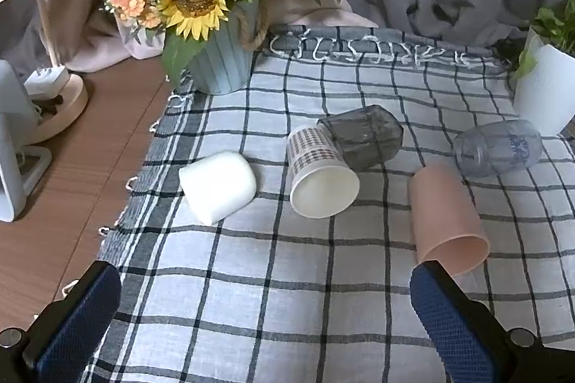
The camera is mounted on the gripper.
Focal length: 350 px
Operator: With the white cup near [325, 186] as the goal, is the required motion of the pink cup near [449, 236] to the left or to the right in the image?
Robot: left
Operator: Pretend the robot grabs the white plant pot near [555, 88] and brings it to the pink cup near [449, 236]. Does the gripper carry it left or right in the frame?
Robot: left
Operator: Check this for me: is the white cup near [325, 186] wider than 10 cm? Return a boolean.
Robot: false
Operator: For moving the pink cup near [449, 236] to the white plant pot near [555, 88], state the direction in the image: up or down.
Robot: up
Operator: Is the white plant pot near [555, 88] located up or down from the white cup near [325, 186], as seen in the picture?
Robot: up
